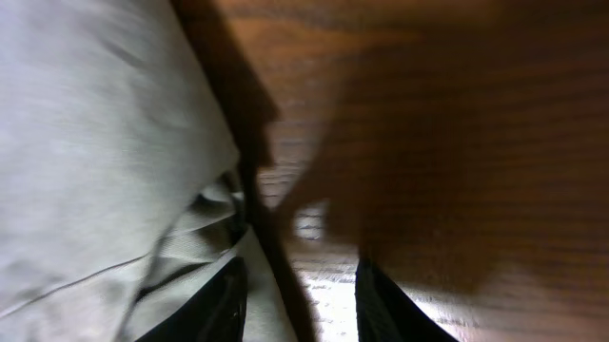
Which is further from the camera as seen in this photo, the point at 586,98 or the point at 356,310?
the point at 356,310

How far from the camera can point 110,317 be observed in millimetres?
115

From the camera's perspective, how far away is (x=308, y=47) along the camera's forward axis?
91 millimetres

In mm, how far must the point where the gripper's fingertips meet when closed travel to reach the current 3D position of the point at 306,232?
16

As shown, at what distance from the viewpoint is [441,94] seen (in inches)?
3.22

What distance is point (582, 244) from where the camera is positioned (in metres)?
0.08

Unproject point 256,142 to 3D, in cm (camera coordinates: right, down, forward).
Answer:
(-1.5, -0.9, 10.2)

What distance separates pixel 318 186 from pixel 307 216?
11 millimetres

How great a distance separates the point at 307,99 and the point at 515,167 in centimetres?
5.9

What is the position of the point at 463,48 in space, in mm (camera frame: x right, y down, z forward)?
(41, -31, 78)

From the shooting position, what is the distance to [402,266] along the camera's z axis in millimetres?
94

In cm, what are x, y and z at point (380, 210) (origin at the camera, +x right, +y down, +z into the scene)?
(2.4, 1.2, 9.3)

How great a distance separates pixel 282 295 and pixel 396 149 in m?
0.07

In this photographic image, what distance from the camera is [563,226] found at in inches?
3.08

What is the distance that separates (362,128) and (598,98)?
5.5 cm

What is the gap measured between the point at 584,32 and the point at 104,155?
0.13 meters

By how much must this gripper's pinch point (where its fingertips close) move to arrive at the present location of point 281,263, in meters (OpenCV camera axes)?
(-0.007, -0.002, 0.014)

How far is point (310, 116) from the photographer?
0.10 m

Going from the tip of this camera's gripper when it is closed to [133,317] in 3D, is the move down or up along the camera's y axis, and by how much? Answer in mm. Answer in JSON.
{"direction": "down", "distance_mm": 21}

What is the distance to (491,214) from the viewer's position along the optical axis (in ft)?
0.27

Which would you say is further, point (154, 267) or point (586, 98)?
point (154, 267)

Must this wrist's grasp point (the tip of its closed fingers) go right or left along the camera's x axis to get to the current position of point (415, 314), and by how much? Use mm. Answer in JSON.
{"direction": "right", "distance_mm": 23}

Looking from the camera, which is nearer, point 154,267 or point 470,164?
point 470,164

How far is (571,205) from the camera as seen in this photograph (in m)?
0.08

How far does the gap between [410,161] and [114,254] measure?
0.341 ft
